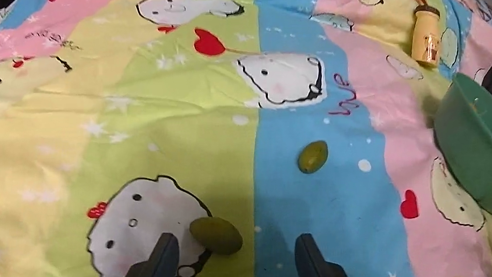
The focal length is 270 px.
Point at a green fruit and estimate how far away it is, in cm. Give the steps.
Position in the image: (217, 234)
Opposite edges: (193, 221), (240, 248)
Apparent span = sqrt((240 - 193)^2 + (248 - 221)^2) = 54 px
True span ≈ 3.0 cm
Distance from the camera = focal length * true span / apparent span = 270 * 3.0 / 54 = 15.0 cm
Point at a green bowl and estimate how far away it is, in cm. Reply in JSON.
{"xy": [467, 103], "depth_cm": 20.3}
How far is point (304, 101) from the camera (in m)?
0.25
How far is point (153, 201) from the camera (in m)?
0.15
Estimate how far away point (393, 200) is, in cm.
19.3
